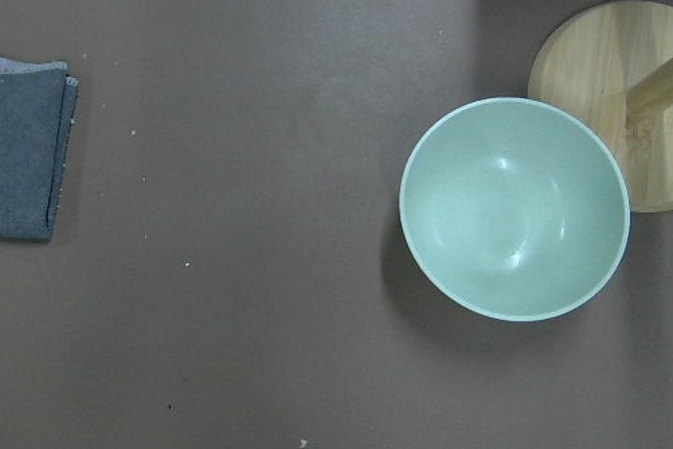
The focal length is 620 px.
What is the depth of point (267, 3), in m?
0.457
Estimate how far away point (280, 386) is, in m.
0.404
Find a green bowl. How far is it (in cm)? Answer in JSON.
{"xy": [515, 202], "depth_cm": 41.1}
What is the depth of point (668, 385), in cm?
39.8
